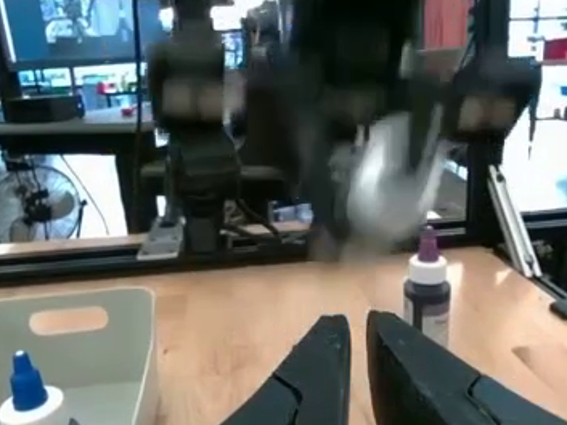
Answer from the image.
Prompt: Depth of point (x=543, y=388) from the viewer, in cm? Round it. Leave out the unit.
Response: 37

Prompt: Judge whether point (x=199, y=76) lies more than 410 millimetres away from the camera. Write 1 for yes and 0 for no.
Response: 0

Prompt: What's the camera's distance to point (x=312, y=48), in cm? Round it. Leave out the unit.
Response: 23

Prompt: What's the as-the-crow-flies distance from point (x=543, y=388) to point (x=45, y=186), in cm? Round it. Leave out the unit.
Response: 312

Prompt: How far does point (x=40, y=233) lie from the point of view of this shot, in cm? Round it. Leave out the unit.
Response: 295

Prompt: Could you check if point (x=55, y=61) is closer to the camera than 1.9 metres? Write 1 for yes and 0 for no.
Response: 1

